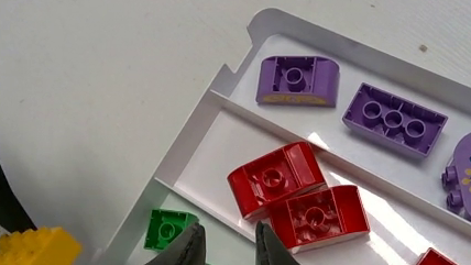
Question: Suppose a coordinate system puts the yellow lego located at (31, 261) at a higher x than the purple lego located at (305, 80). Toward which image side, right or left, does x increase? Format: JSON
Answer: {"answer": "left"}

Question: Is it correct to say that the purple lego located at (305, 80) sits nearer to the camera than the yellow lego located at (31, 261)? Format: JSON
Answer: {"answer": "no"}

Question: A list of the two items meant to run from left to right was accidentally written right to left. Which item heads that mistaken list, the yellow lego located at (31, 261) or the purple lego located at (305, 80)? Format: JSON
Answer: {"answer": "the purple lego"}

Question: If the picture were mirrored top-to-bottom, would the purple lego located at (305, 80) then sit nearer the bottom edge than the yellow lego located at (31, 261)? Format: JSON
Answer: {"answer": "yes"}

